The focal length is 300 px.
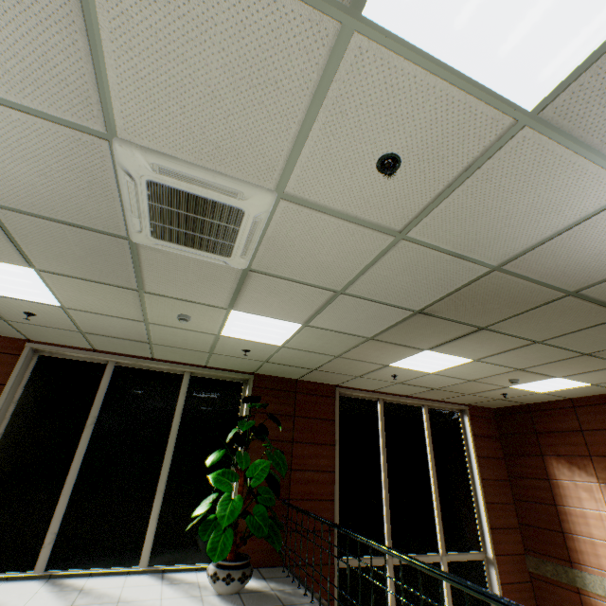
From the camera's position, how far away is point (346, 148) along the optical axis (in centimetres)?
172

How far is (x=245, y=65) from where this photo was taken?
1383 millimetres

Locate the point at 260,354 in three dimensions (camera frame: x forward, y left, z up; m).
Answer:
(5.32, 0.74, -0.91)

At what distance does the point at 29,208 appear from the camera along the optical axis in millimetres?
2316

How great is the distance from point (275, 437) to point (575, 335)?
5.20 metres

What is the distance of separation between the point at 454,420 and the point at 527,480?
200 cm

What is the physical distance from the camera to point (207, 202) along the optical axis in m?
2.07

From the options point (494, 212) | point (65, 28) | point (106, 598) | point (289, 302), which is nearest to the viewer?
point (65, 28)

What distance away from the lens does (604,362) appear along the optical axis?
184 inches

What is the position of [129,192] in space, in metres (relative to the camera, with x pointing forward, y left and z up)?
(2.05, 1.17, 0.75)

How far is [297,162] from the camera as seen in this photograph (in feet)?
5.97

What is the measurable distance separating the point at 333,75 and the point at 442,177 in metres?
0.89

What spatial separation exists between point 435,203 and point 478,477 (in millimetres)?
8192

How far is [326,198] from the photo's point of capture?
2057mm

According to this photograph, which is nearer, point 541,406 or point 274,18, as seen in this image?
point 274,18

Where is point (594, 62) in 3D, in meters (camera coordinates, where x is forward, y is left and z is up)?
(1.30, -1.25, 1.04)

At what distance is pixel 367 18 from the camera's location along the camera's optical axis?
121 cm

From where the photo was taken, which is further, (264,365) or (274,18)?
(264,365)

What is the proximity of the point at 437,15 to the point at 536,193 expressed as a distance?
4.19 ft

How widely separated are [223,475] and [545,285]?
15.4 ft

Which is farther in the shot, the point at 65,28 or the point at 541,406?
the point at 541,406

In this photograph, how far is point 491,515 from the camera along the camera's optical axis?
7.26 m

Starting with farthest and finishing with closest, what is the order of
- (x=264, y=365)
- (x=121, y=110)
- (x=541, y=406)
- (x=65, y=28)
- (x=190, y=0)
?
(x=541, y=406) → (x=264, y=365) → (x=121, y=110) → (x=65, y=28) → (x=190, y=0)
